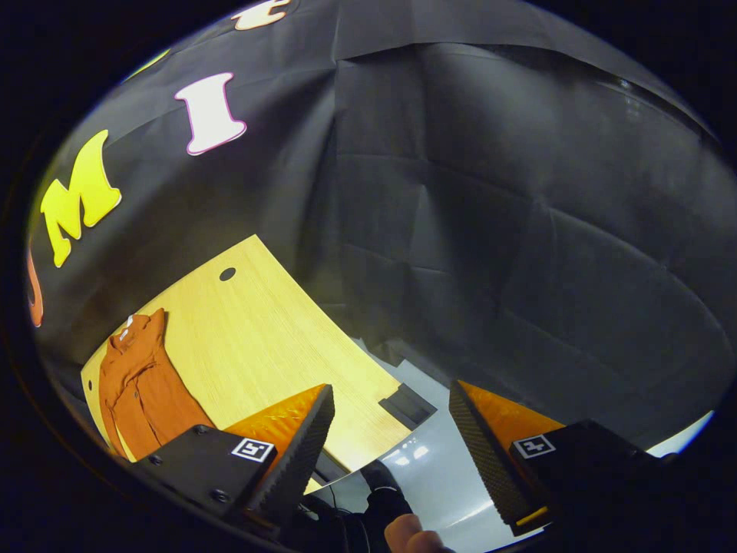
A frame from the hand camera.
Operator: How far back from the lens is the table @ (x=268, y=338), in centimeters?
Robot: Approx. 46.1 cm.
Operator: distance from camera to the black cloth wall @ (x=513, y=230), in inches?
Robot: Approx. 18.9 in.
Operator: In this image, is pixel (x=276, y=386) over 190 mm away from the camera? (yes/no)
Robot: Yes.
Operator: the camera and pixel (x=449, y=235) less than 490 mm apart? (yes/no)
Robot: No.
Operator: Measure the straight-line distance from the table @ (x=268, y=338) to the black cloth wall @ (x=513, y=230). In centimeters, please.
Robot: Approx. 59.0 cm.
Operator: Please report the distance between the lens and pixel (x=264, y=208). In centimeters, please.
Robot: Approx. 75.6 cm.
